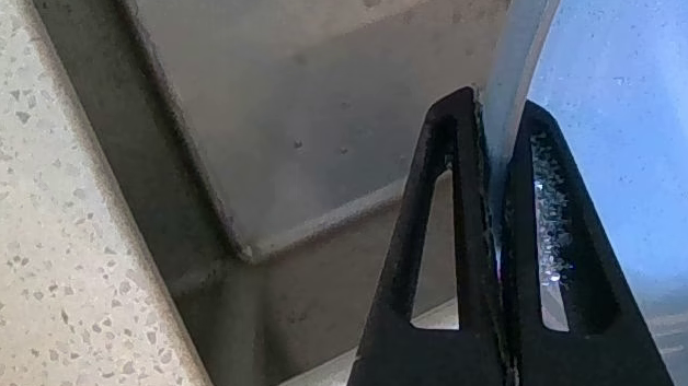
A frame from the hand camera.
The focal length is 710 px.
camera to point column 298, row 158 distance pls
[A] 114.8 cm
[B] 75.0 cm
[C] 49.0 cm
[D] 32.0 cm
C
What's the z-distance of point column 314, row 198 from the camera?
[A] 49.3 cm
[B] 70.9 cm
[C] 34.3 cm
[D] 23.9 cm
A
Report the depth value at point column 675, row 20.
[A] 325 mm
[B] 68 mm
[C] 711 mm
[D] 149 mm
D
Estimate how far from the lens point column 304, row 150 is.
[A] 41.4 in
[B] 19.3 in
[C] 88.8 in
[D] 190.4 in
B
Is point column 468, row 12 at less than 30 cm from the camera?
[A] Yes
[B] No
B
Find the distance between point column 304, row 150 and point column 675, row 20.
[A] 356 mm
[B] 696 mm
A
